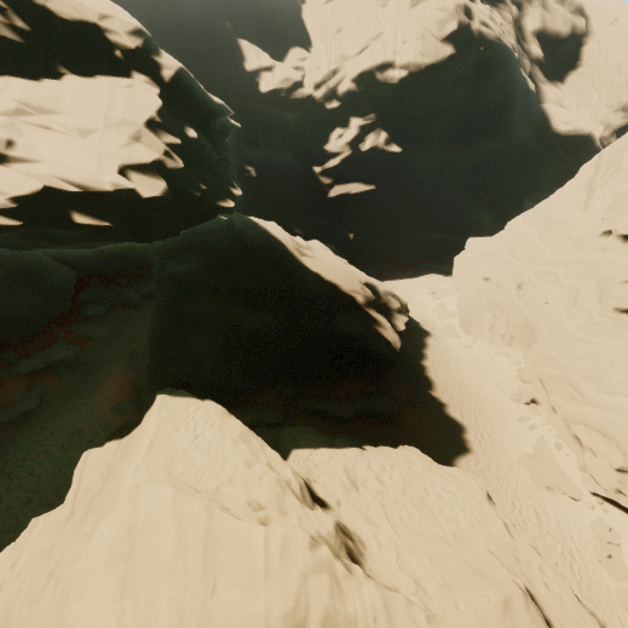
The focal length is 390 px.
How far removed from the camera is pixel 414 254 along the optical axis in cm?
6445

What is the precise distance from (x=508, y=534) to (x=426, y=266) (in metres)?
54.4

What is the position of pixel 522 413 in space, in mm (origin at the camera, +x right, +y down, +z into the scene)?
(14105, 6727, 25789)

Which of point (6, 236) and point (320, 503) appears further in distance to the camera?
point (6, 236)

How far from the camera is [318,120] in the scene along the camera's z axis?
5559 cm

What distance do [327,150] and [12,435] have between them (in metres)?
48.7

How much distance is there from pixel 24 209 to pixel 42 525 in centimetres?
875

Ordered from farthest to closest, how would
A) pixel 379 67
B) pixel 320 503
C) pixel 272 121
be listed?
pixel 272 121, pixel 379 67, pixel 320 503

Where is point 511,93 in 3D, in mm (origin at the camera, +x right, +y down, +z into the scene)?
(30744, -34212, 59459)

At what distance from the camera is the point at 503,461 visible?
22381mm

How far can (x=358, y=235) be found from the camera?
58264 mm

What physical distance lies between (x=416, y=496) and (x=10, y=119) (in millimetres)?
17905

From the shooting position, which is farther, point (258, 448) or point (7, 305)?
point (7, 305)

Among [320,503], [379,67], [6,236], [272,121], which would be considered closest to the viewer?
[320,503]

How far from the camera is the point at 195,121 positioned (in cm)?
1801

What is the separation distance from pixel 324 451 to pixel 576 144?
8083cm

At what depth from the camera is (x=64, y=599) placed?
702 centimetres

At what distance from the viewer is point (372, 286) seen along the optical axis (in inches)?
1258

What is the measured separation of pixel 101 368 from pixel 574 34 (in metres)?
104

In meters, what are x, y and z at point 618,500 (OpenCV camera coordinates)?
(14.87, 9.09, 18.43)

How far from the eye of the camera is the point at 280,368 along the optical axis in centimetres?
2614

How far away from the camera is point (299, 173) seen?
53.4 metres

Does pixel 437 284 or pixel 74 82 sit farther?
pixel 437 284
